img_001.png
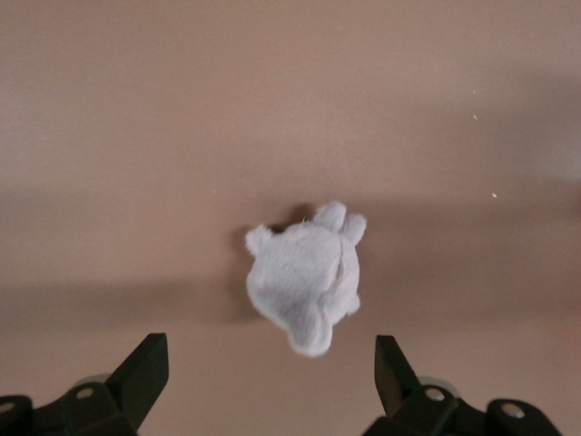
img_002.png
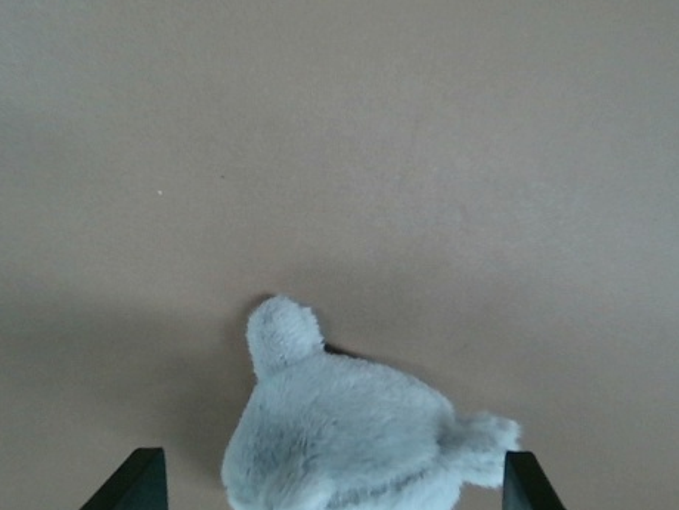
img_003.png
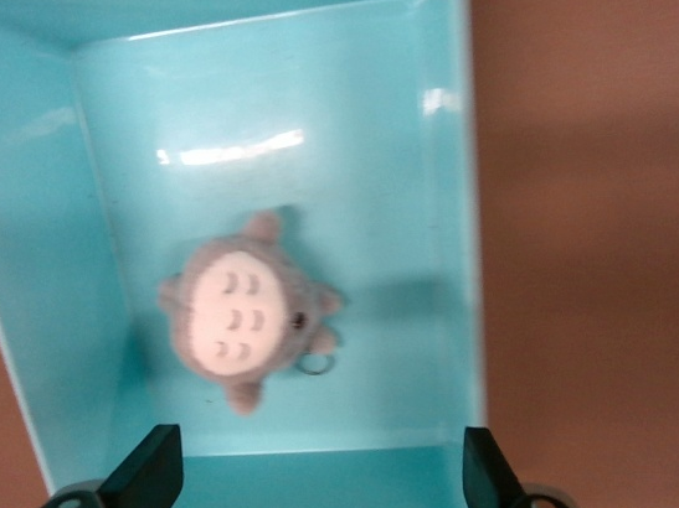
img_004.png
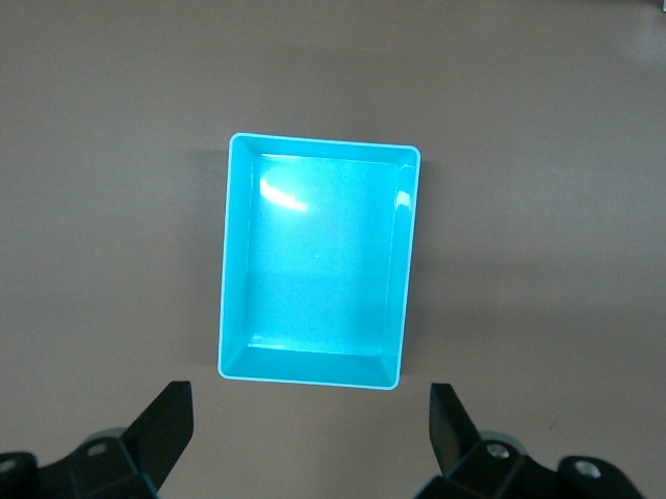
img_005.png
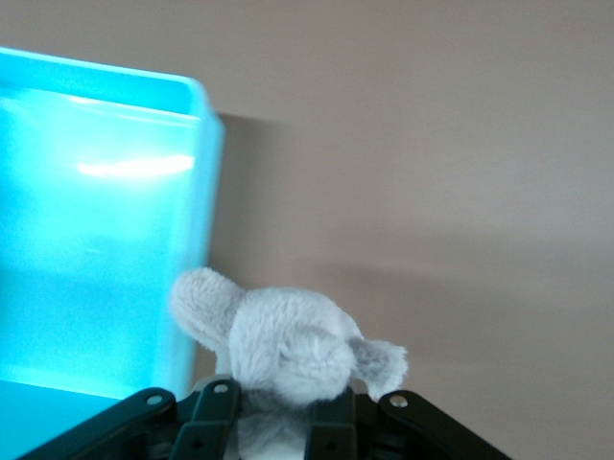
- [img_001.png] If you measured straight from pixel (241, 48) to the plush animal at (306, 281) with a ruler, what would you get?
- 18.7 cm
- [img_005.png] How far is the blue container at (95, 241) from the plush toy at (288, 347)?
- 31.4 cm
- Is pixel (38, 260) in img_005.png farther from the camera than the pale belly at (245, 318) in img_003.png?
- yes
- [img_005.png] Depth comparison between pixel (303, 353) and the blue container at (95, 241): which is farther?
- the blue container at (95, 241)
